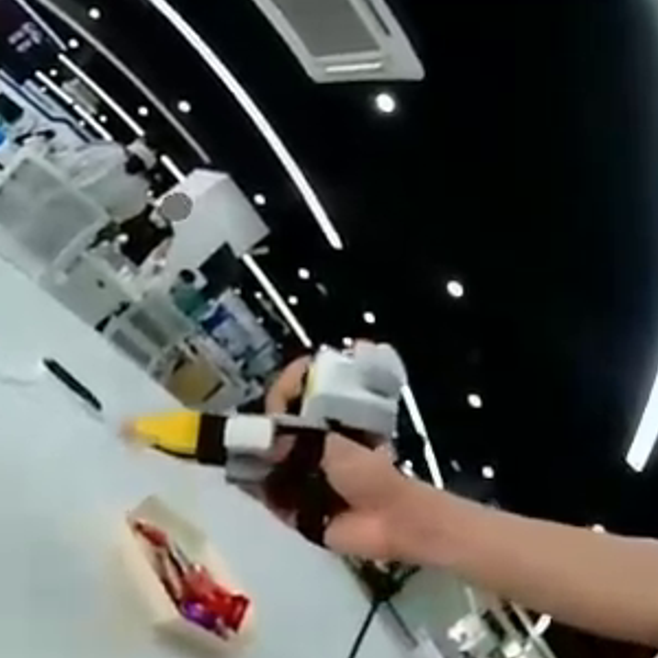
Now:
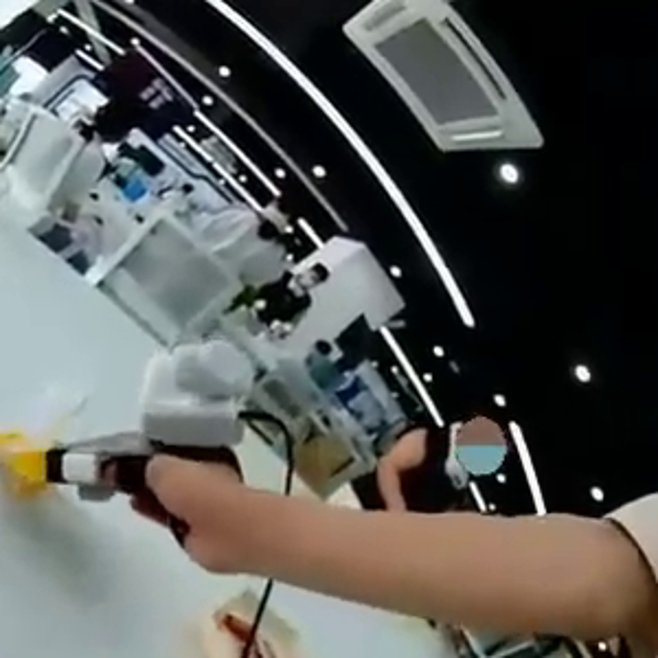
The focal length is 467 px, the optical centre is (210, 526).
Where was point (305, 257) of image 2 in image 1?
[167, 191]
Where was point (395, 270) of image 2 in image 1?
[259, 199]
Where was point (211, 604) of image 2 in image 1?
[123, 511]
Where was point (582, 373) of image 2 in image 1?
[454, 289]
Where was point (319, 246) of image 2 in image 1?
[180, 180]
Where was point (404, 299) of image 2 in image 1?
[268, 226]
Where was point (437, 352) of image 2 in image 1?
[303, 274]
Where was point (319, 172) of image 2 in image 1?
[183, 107]
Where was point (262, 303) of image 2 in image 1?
[124, 237]
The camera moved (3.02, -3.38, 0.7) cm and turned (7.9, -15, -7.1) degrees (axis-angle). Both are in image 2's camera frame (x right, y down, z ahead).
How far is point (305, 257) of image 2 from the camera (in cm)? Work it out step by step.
In image 1: (167, 191)
Lens distortion: too large to triangulate
Depth by eye ~ 528.3 cm
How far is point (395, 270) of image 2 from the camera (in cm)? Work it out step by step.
In image 1: (259, 199)
Lens distortion: too large to triangulate
Depth by eye ~ 477.3 cm
